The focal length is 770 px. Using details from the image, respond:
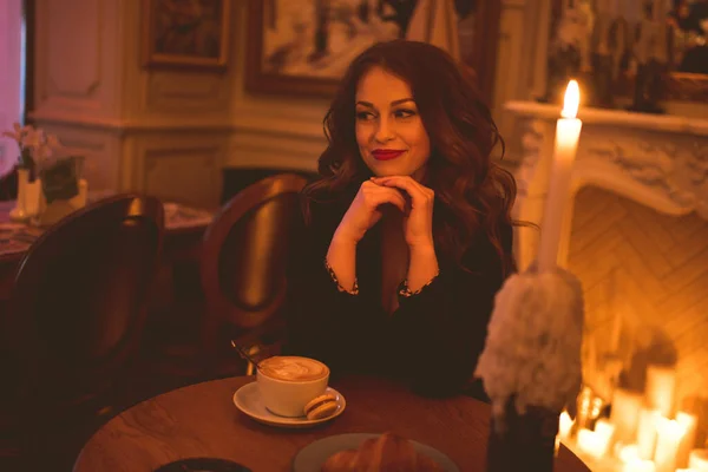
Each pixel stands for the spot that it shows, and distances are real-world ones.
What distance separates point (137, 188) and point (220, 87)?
0.74m

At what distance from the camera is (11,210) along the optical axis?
2.48 metres

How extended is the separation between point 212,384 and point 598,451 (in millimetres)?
1944

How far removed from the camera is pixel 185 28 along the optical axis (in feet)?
12.2

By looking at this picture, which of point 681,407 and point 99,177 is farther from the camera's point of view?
point 99,177

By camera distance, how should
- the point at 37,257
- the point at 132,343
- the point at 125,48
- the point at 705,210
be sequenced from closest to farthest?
1. the point at 37,257
2. the point at 132,343
3. the point at 705,210
4. the point at 125,48

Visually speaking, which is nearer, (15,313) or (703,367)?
(15,313)

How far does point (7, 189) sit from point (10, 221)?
49cm

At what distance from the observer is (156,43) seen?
11.8 feet

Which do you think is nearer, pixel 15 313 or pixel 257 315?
pixel 15 313

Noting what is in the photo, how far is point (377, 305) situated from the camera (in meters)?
1.45

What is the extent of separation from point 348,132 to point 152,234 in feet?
2.03

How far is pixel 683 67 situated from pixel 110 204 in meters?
2.10

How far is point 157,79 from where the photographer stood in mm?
3660

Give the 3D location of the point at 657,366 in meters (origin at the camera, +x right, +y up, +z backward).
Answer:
(1.09, -0.47, -2.73)

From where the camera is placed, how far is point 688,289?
2727 mm

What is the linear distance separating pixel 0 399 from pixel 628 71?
7.76ft

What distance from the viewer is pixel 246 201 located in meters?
2.10

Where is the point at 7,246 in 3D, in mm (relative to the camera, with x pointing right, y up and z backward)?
(-922, -27, -2037)

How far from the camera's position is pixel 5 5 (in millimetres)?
3791

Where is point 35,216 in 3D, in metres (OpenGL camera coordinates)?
(-0.99, 0.06, -2.39)

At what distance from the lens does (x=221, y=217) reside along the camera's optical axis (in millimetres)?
2080

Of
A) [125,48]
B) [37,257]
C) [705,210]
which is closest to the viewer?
[37,257]
